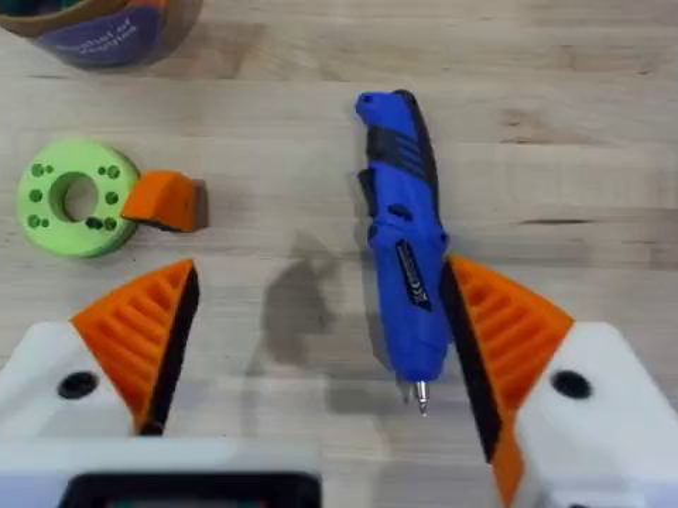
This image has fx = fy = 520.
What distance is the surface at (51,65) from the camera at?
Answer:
39.7 centimeters
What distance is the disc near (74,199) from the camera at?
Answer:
38.9 centimeters
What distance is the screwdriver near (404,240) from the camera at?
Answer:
34.9 centimeters
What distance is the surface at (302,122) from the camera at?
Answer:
39.5 centimeters
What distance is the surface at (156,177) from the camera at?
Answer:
32.9 centimeters
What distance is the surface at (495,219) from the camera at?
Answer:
39.2 centimeters
